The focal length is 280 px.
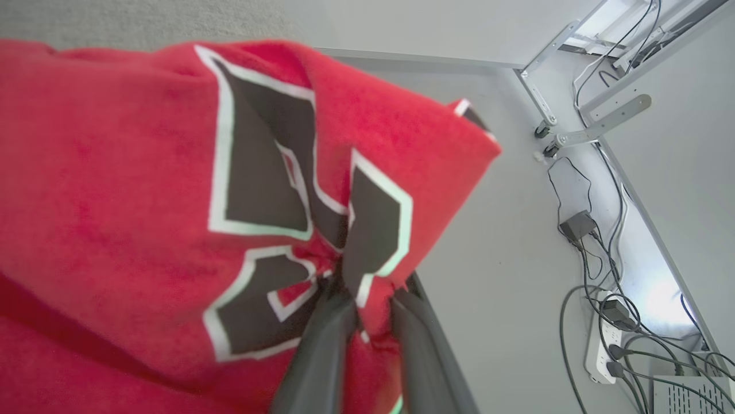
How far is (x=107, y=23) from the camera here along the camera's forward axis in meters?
0.16

